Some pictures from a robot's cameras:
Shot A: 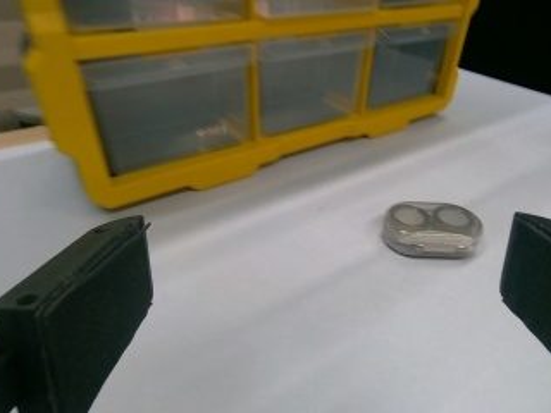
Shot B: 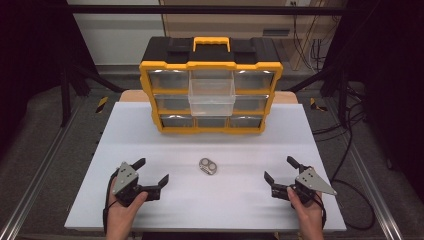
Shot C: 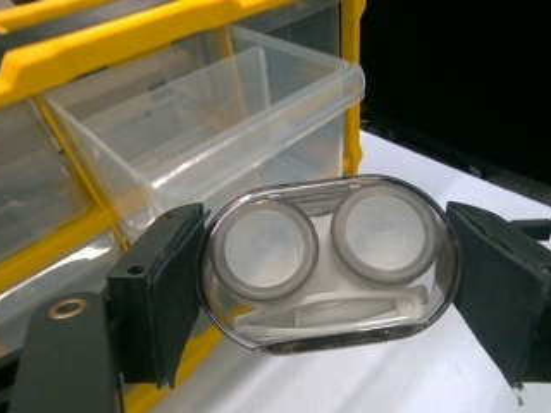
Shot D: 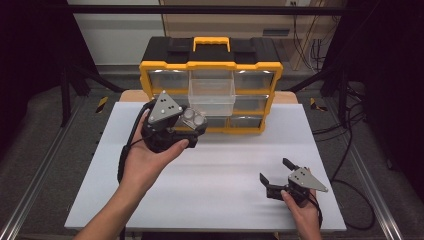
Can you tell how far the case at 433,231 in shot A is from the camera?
23.8 centimetres.
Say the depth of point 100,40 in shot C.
19.7 centimetres.
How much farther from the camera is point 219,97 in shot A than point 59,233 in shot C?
5.1 centimetres.
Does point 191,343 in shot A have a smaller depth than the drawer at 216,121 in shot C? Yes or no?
Yes.
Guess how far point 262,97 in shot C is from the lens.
23.7 centimetres.
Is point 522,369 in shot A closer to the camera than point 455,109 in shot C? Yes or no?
Yes.
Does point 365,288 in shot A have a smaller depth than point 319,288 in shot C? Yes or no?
No.
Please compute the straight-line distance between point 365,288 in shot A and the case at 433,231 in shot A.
6.1 centimetres.
